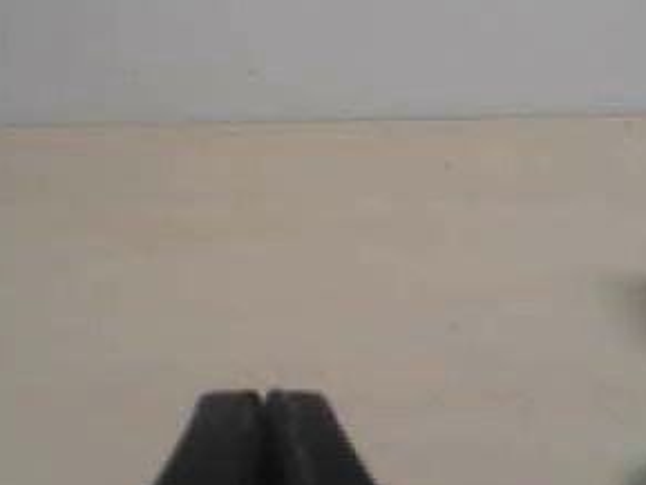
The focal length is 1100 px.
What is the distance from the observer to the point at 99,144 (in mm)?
685

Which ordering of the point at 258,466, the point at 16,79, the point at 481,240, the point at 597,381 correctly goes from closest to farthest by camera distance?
the point at 258,466 < the point at 597,381 < the point at 481,240 < the point at 16,79

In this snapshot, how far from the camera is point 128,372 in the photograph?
1.565ft

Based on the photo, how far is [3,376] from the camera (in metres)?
0.476

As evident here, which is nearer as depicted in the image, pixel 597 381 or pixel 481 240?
pixel 597 381

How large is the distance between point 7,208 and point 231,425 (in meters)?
0.531

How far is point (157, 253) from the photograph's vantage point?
1.857ft

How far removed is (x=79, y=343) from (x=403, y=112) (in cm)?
30.2

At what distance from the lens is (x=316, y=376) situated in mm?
473

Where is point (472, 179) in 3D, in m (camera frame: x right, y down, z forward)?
(0.086, -0.036, 0.635)

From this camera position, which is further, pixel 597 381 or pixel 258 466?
pixel 597 381

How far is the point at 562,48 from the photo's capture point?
694mm

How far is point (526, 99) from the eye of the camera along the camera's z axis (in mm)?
712

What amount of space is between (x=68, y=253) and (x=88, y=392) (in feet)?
0.399

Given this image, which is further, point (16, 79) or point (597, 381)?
point (16, 79)

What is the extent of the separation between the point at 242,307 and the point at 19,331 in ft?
0.341

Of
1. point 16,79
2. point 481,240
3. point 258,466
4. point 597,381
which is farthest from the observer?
point 16,79

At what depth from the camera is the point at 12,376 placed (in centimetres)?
47.6

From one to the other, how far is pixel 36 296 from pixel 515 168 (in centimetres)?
28.4

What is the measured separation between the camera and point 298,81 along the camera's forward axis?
0.701 metres

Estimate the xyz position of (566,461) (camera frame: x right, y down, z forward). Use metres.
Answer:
(0.091, 0.082, 0.426)

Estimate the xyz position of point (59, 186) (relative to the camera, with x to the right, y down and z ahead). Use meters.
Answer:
(-0.154, -0.032, 0.633)

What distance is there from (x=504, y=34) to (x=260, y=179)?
18.3cm
